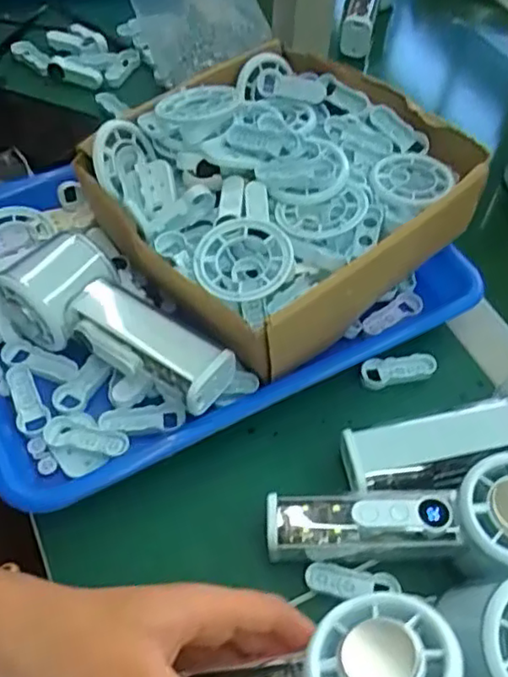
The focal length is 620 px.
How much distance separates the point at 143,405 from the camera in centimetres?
38.4

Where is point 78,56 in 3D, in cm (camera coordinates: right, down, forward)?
(-16.6, -26.7, 60.9)

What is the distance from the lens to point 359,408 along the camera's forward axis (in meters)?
0.412

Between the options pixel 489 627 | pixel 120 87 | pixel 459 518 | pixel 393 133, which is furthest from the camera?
pixel 120 87

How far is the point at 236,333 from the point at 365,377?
0.103 meters

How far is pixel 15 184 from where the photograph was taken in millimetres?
461

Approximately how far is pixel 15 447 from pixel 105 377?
0.066 metres

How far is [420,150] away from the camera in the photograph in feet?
1.441

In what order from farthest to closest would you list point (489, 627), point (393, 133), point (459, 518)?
point (393, 133)
point (459, 518)
point (489, 627)

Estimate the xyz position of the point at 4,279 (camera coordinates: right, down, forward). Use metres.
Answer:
(-0.148, -0.034, 0.377)

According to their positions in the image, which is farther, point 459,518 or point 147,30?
point 147,30

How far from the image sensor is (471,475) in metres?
0.311

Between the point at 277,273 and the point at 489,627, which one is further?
the point at 277,273

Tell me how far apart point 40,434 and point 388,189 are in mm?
269

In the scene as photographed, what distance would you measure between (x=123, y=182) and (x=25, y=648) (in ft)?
0.903

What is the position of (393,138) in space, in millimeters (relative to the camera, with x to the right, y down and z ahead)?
(99, -141, 442)

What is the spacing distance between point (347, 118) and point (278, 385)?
0.673 feet

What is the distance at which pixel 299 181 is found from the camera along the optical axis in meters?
0.401

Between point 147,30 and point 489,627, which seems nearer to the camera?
point 489,627

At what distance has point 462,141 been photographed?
0.422 meters

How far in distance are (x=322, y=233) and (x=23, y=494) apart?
0.226 meters

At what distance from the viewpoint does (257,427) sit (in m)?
0.392

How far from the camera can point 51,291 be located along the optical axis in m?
0.378
